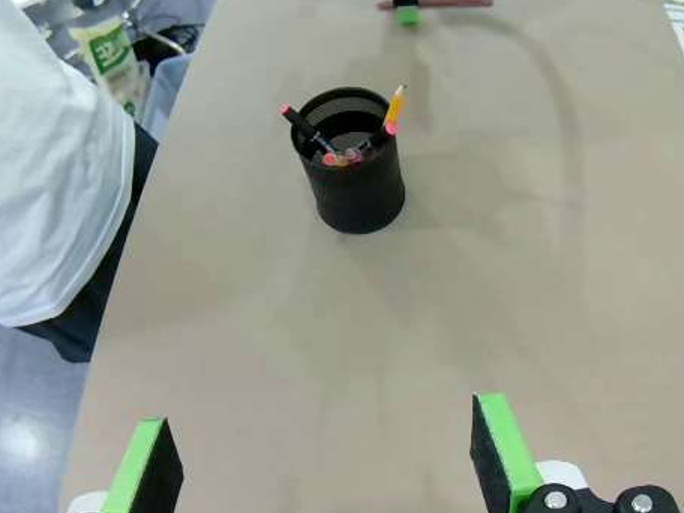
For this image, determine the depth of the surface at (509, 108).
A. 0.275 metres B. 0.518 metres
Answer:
B
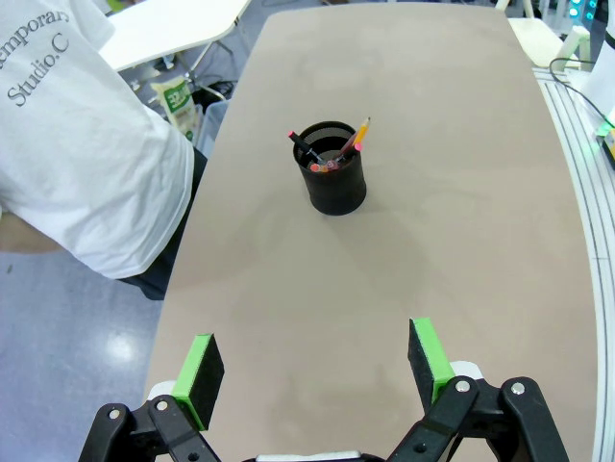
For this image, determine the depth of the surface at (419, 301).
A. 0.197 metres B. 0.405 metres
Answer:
B
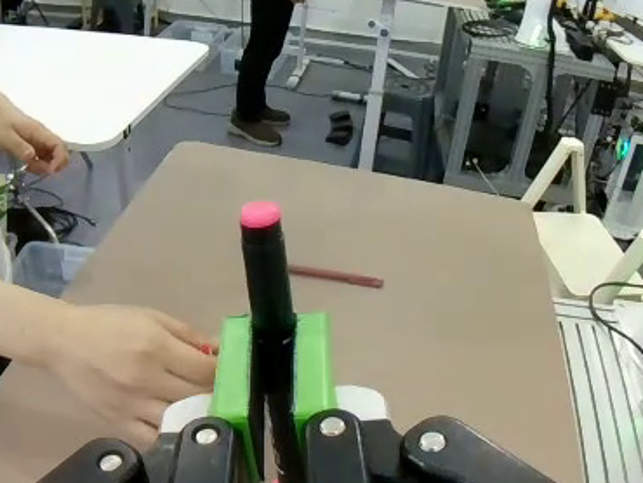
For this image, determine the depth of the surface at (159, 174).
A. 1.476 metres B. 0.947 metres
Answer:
B
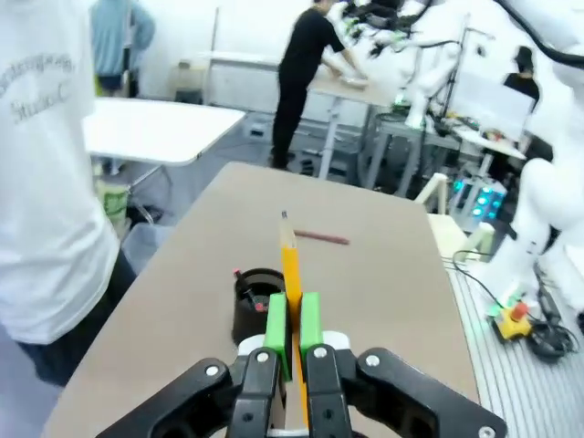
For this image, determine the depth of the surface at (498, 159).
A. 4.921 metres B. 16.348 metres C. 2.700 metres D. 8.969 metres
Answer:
C
